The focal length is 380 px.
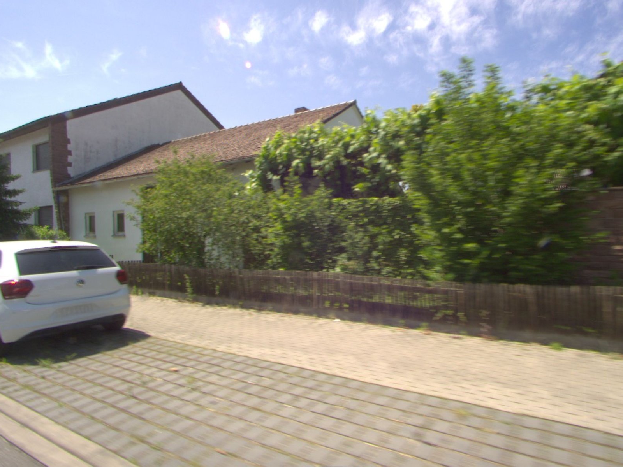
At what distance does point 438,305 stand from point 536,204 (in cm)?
189

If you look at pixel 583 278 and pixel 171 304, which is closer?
pixel 583 278

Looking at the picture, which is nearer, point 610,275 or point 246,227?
point 610,275

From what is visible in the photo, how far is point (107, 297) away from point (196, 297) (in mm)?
3114

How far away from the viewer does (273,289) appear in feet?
24.4

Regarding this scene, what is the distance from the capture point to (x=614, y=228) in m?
5.81

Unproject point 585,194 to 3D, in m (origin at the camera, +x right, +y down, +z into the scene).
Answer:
(4.07, -0.56, 5.44)

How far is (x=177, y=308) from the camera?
7859 mm

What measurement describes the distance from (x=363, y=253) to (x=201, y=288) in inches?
145

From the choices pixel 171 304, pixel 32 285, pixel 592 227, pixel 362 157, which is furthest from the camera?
pixel 362 157

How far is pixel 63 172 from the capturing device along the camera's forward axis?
17854 millimetres

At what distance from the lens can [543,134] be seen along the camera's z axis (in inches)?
212

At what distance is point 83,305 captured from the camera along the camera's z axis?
17.9 feet

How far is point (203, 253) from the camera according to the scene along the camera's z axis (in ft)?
34.6

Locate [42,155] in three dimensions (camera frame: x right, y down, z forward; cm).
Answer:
(-1328, -372, 1987)

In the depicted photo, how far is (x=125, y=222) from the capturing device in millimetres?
15411

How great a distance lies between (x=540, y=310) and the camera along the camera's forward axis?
5.20 m

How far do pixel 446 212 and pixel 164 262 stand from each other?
663cm

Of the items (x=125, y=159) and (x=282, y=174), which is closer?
(x=282, y=174)

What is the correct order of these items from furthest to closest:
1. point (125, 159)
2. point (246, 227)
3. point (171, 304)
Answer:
1. point (125, 159)
2. point (246, 227)
3. point (171, 304)

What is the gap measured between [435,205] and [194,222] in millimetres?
5657

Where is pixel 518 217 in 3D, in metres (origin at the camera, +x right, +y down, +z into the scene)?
(2.79, -0.20, 4.99)

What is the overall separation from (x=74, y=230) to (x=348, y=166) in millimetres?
14650
